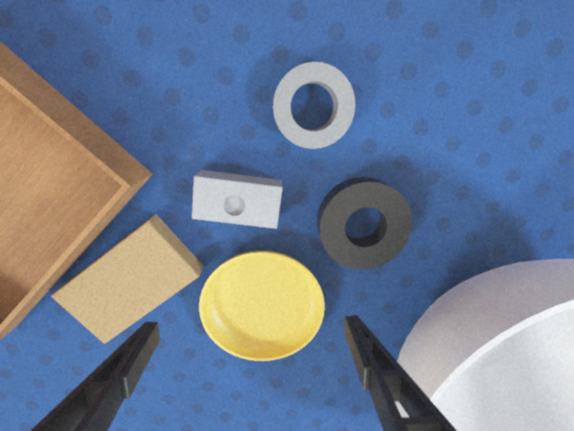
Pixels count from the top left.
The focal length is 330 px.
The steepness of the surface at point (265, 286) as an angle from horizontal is 0 degrees.
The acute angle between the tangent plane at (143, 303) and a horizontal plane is 0 degrees.
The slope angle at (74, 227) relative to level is 0 degrees.
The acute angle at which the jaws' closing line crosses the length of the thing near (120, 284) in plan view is 36 degrees.
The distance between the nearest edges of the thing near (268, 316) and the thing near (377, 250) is 2.1 cm.
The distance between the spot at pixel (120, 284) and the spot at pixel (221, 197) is 10.8 cm.
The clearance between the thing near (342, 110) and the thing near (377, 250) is 3.3 cm.
